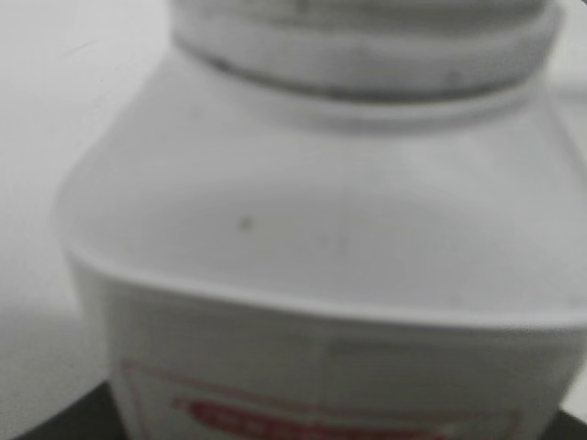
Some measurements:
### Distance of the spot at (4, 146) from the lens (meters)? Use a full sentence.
The spot at (4, 146) has a depth from the camera of 0.203 meters.

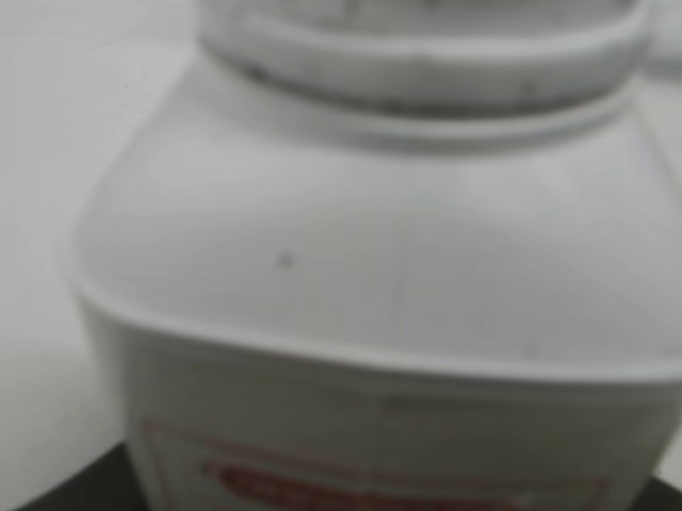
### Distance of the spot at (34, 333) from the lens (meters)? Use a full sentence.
The spot at (34, 333) has a depth from the camera of 0.151 meters.

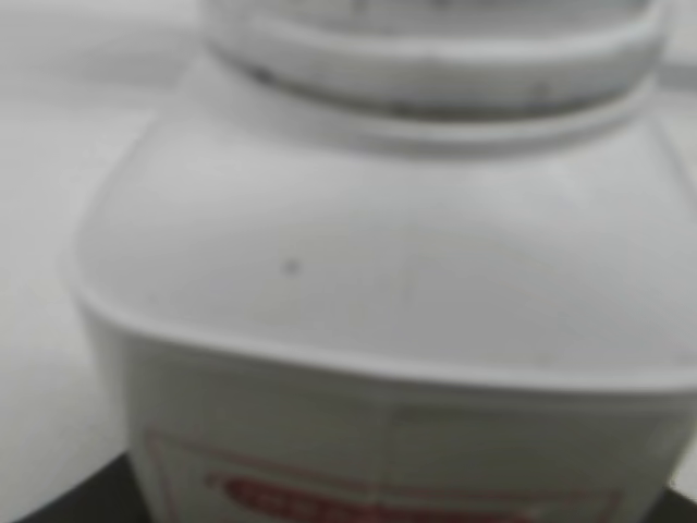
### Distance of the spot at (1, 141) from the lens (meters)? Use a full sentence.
The spot at (1, 141) has a depth from the camera of 0.213 meters.

